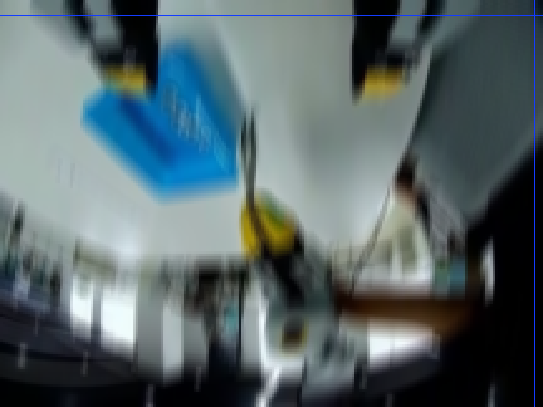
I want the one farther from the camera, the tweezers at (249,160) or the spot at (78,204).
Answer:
The spot at (78,204).
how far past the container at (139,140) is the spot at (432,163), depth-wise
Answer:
4 cm.
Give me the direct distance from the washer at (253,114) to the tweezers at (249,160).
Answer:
6 cm.
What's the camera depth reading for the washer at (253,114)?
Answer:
23 cm.
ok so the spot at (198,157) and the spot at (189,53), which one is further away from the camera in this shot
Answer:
The spot at (198,157).
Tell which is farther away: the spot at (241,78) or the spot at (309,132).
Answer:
The spot at (309,132).
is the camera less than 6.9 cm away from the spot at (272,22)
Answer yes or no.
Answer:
No.
